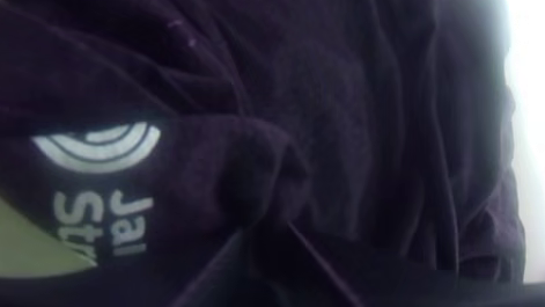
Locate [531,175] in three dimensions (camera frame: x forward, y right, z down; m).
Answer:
(0.350, 0.269, 0.027)

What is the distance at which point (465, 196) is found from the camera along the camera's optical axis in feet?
0.588

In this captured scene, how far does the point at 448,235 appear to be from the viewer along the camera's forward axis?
0.162 meters

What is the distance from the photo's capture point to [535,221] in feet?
1.115

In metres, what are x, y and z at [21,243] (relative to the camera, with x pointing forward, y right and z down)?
(0.091, -0.068, 0.026)

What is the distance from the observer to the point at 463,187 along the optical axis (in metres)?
0.179

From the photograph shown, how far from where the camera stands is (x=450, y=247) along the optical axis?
0.529 ft

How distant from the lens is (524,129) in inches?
14.04

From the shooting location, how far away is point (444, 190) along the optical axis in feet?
0.547

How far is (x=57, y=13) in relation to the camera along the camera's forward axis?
0.101m

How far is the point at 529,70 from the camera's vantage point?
419 mm
